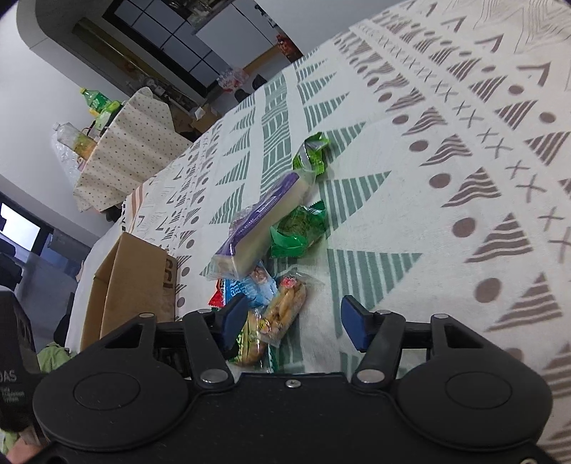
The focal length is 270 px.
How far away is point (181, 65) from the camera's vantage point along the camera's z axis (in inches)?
101.80

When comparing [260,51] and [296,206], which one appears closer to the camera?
[296,206]

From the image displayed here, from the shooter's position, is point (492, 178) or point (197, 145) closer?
point (492, 178)

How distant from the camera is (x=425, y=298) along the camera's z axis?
0.480 feet

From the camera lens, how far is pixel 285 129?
367mm

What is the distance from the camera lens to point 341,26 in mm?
1082

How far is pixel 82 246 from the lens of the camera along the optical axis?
1.675m

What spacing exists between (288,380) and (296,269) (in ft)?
0.553

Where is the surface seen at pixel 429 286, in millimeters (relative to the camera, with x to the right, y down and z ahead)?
(85, 32, 148)

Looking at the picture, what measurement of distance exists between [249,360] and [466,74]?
34.2 cm

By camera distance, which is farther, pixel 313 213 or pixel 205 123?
pixel 205 123

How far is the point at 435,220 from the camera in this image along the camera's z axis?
0.166 metres

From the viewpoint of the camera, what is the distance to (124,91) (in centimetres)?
216.6

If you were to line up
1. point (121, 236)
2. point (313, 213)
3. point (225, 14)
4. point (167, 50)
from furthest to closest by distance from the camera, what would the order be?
1. point (167, 50)
2. point (225, 14)
3. point (121, 236)
4. point (313, 213)

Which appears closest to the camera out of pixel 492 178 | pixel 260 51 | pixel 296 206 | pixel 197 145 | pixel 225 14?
pixel 492 178

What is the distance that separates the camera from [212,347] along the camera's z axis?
0.069m

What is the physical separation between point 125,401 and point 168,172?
2.464 ft

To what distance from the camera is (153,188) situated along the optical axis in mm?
708

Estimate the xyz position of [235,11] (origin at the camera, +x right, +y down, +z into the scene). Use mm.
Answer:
(-526, -2055, 1761)

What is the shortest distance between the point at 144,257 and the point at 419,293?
1.060 ft

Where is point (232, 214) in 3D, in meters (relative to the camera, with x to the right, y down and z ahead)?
(-0.078, -0.026, 0.340)

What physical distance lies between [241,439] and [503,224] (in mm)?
174

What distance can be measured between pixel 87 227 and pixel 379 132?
190.2cm
